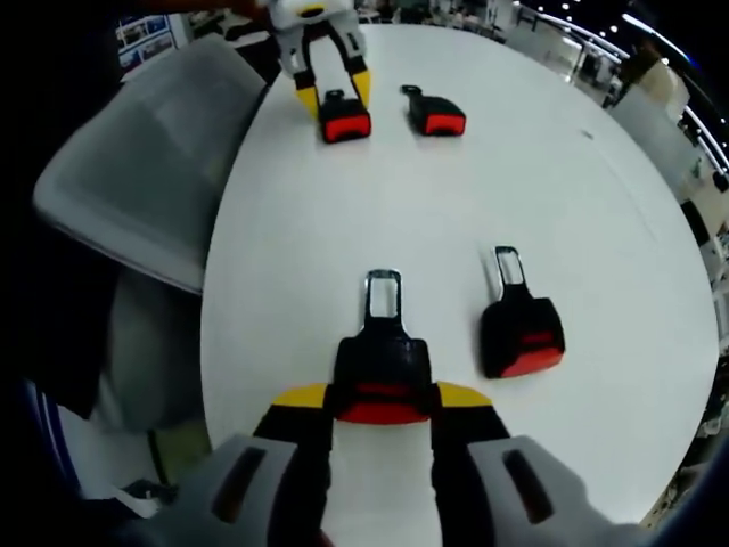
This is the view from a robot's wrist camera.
<question>Between the surface at <264, 203> and the surface at <337, 141>, what's the distance (centimeters)?</question>
<answer>about 9.8cm</answer>
<question>Figure out the depth difference between the surface at <264, 203> and the closer surface at <452, 381>
Use centimeters.</question>
<answer>about 5.9cm</answer>
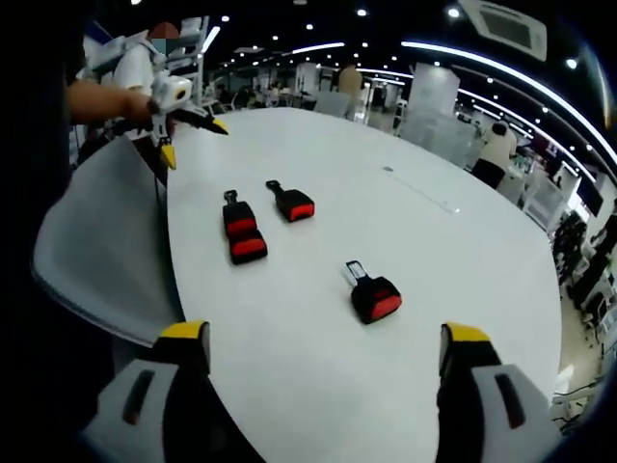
<question>Between the surface at <408, 240> and the surface at <178, 135>, what's the distance (centimeters)?</question>
<answer>about 121.7cm</answer>
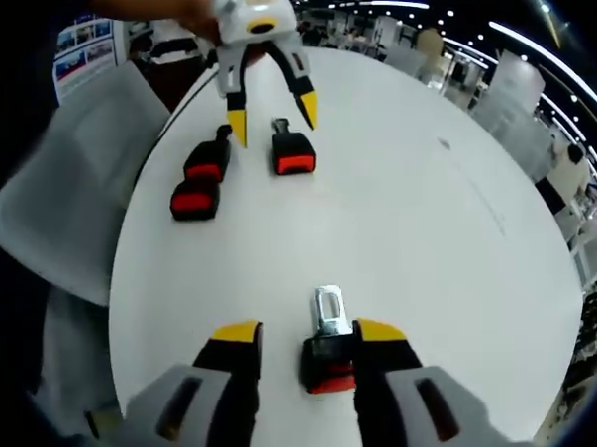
<question>Between the surface at <211, 278> and the surface at <265, 78>, what's the distance (centimeters)?</question>
<answer>about 61.6cm</answer>
